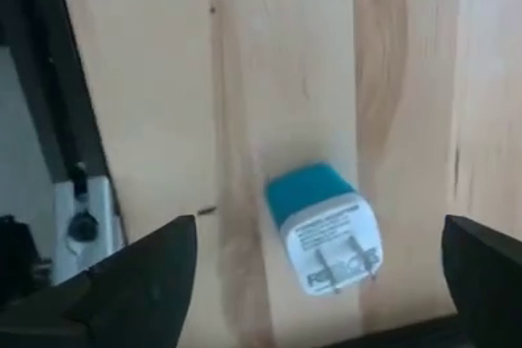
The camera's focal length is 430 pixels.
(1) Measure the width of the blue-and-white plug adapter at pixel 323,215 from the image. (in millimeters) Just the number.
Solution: 31
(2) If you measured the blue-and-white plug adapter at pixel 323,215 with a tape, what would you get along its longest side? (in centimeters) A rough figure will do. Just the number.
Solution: 5
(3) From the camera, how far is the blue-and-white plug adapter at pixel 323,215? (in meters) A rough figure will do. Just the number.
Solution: 0.14
